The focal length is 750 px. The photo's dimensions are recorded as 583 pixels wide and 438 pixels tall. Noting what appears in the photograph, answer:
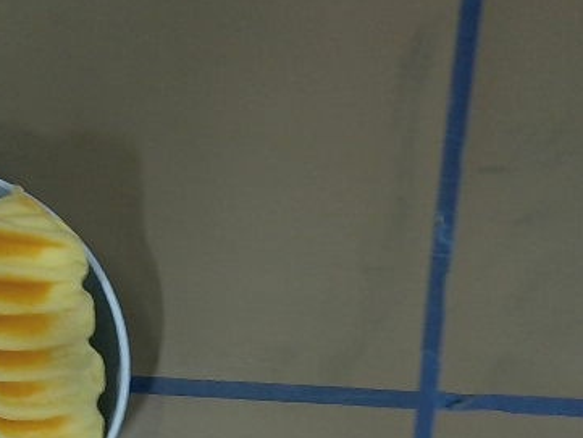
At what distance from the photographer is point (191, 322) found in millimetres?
392

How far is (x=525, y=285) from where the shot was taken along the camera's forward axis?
39.6cm

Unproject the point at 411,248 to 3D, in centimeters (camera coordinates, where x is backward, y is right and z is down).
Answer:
(-39.0, 6.0, 1.5)

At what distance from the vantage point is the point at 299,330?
1.296ft

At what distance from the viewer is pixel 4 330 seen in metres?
0.33

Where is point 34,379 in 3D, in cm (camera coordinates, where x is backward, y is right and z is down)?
(-33.4, -11.8, 7.4)

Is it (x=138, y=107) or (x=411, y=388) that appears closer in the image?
(x=138, y=107)

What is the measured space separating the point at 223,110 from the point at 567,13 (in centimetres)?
16.9

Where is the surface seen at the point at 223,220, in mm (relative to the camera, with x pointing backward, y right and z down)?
(-384, -35, 1)

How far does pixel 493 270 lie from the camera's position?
0.39 meters

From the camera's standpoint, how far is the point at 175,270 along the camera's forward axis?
0.39m

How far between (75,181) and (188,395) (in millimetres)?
128

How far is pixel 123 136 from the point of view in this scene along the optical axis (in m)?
0.38

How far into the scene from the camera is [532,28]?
0.38m

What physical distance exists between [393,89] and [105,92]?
0.464 ft

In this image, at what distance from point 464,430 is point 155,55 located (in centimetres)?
25.3

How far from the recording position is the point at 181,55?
14.59 inches

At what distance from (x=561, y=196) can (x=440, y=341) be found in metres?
0.09

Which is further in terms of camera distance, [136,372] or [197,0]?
[136,372]

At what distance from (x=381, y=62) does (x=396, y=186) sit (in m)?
0.06

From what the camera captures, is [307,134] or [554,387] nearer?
[307,134]
